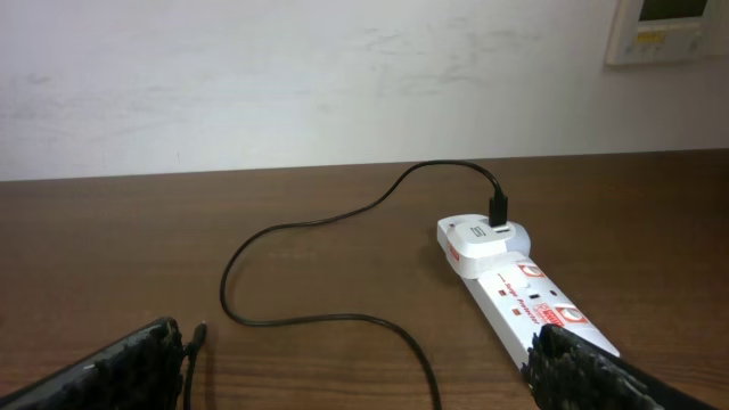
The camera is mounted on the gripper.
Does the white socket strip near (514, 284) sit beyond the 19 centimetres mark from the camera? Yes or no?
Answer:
Yes
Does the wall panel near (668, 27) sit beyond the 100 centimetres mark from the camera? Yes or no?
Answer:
No
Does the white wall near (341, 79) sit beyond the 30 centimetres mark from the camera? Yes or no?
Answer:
Yes
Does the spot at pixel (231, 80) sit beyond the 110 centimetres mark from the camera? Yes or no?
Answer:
No
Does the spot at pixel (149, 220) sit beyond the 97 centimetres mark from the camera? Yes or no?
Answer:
No
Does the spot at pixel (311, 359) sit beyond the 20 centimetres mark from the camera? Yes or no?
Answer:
Yes
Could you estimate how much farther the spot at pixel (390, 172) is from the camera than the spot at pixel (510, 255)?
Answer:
Just about 26.8 centimetres.
